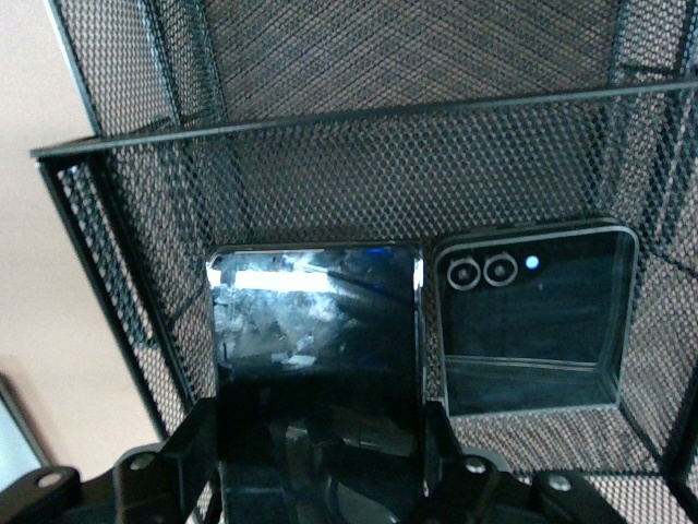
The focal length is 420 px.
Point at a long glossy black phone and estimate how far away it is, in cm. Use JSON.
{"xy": [316, 328], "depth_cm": 14.1}
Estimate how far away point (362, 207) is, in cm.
28.6
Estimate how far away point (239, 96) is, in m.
0.26
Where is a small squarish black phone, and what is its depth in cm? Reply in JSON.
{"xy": [534, 321], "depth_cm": 16.0}
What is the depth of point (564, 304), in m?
0.16
